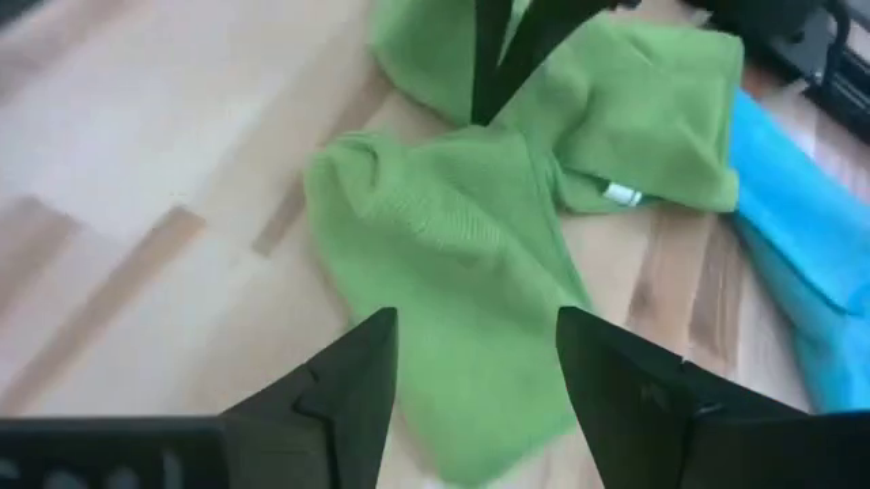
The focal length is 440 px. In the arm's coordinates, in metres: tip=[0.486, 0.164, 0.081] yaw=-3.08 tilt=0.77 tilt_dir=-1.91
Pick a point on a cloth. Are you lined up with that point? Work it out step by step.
Cloth: pixel (432, 212)
Going straight down, the gripper lands at: (381, 357)
Offset right in the image ≈ 0.011 m
Offset up in the image ≈ 0.057 m
Image right, in the arm's axes = (cos(yaw), sin(yaw)) = (cos(-3.08), sin(-3.08)) = (-0.998, -0.062)
Image up, in the arm's axes = (-sin(yaw), cos(yaw)) = (0.062, -0.998)
Move = offset right * image right + offset up * image up = 0.011 * (-0.998, -0.062) + 0.057 * (0.062, -0.998) = (-0.007, -0.058) m
New position = tip + move = (0.486, 0.164) + (-0.007, -0.058) = (0.479, 0.106) m
Length of the move = sqrt((-0.007)^2 + (-0.058)^2) = 0.058 m
Lined up (within 0.02 m)? 0.058 >= 0.02, so no
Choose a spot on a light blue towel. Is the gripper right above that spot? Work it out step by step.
Light blue towel: pixel (802, 219)
Going straight down, the gripper lands at: (381, 357)
Offset right in the image ≈ 0.289 m
Offset up in the image ≈ 0.102 m
Image right, in the arm's axes = (cos(yaw), sin(yaw)) = (cos(-3.08), sin(-3.08)) = (-0.998, -0.062)
Image up, in the arm's axes = (-sin(yaw), cos(yaw)) = (0.062, -0.998)
Move = offset right * image right + offset up * image up = 0.289 * (-0.998, -0.062) + 0.102 * (0.062, -0.998) = (-0.282, -0.120) m
New position = tip + move = (0.486, 0.164) + (-0.282, -0.120) = (0.204, 0.044) m
Length of the move = sqrt((-0.282)^2 + (-0.120)^2) = 0.306 m
Lined up (within 0.02 m)? 0.306 >= 0.02, so no
